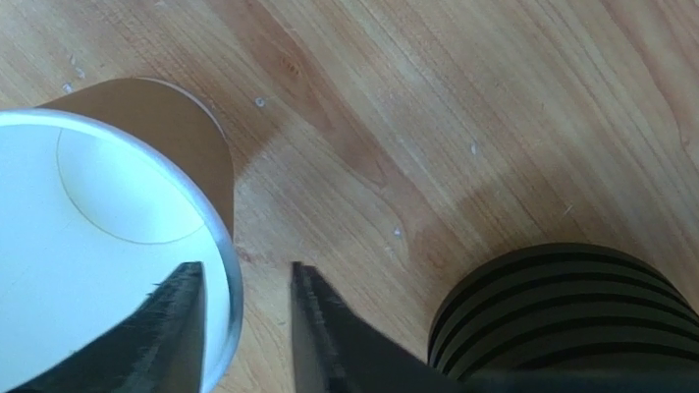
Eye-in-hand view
Euclidean the cup at (47, 253)–the point at (80, 323): 3 cm.
straight-line distance the point at (492, 268) to the point at (298, 117): 9 cm.
the cup at (47, 253) z-depth: 19 cm.
the point at (358, 236) distance to camera: 24 cm.
distant one of the point at (191, 308), the point at (298, 117): The point at (298, 117).
